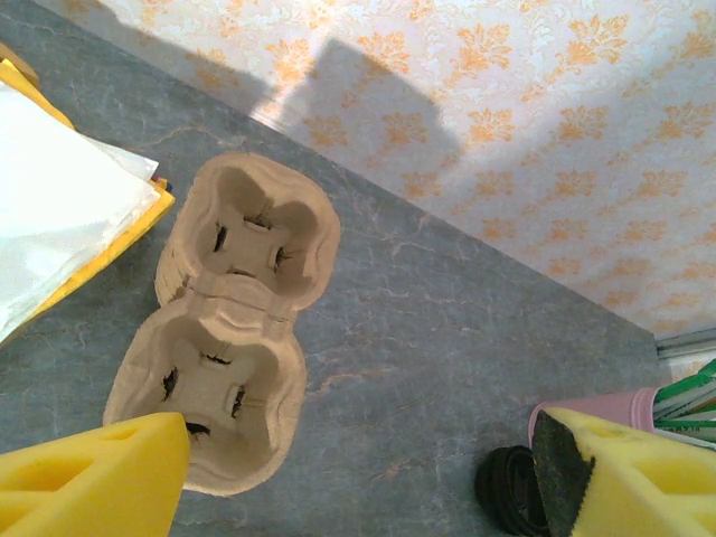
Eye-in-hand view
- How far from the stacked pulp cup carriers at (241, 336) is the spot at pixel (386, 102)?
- 32.1 cm
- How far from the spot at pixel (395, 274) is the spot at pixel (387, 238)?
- 4.9 cm
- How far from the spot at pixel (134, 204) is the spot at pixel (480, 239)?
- 48.5 cm
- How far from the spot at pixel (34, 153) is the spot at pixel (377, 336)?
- 36.2 cm
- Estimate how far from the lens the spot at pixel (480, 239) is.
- 66.3 cm
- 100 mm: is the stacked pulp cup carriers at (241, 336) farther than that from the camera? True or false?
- true
